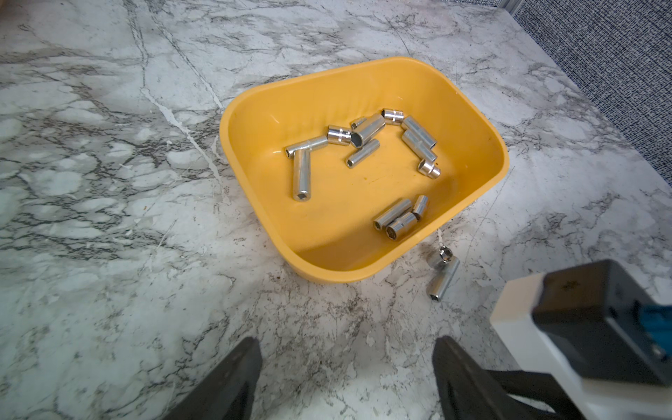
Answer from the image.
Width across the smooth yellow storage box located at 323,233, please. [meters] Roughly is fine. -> 0.15
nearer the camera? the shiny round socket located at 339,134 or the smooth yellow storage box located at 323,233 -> smooth yellow storage box
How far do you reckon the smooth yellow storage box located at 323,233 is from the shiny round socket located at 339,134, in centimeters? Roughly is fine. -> 10
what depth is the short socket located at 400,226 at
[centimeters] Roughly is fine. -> 22
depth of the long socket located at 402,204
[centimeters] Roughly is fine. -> 23
